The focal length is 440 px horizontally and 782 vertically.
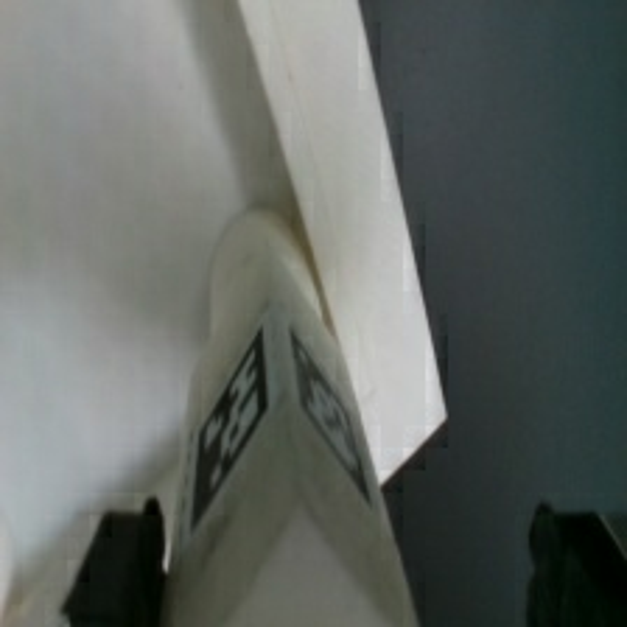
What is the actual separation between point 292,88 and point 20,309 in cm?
9.6

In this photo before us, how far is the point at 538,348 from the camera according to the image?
0.189 meters

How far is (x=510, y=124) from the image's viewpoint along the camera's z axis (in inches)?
6.43

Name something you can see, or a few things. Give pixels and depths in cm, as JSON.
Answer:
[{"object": "leg", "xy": [281, 463], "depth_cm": 6.7}]

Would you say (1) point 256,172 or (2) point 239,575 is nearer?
(2) point 239,575

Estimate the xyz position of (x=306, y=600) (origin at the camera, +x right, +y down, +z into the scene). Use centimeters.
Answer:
(-0.2, 2.3, 6.1)

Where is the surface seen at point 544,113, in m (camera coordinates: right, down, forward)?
(0.084, -0.041, 0.166)

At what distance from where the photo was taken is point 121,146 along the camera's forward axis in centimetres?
13.5

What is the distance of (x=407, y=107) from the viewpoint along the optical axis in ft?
0.502

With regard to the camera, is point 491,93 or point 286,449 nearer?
point 286,449

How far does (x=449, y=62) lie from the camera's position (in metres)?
0.153

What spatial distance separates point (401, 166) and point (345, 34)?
1.96 inches

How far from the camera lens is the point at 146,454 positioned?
0.525 feet

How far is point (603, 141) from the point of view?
0.572ft

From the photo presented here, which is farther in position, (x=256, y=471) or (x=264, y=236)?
(x=264, y=236)

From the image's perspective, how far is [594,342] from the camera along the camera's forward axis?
19.6cm

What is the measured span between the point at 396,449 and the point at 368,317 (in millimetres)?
31

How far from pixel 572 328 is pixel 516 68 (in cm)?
7.4
